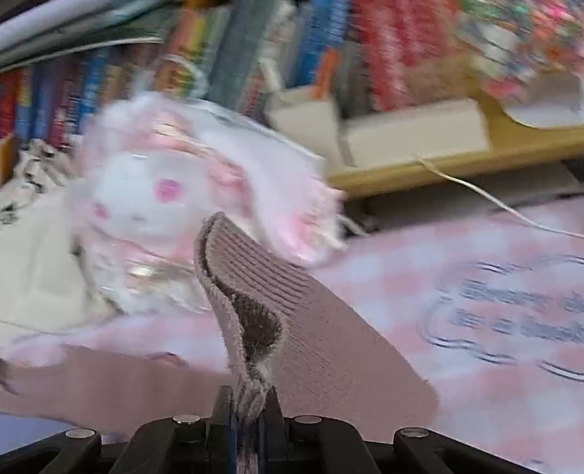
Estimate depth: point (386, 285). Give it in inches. 14 in
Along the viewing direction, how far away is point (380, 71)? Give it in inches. 16 in
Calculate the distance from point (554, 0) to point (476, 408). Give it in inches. 13 in
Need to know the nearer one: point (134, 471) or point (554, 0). point (134, 471)
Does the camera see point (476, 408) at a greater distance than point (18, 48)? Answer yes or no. no
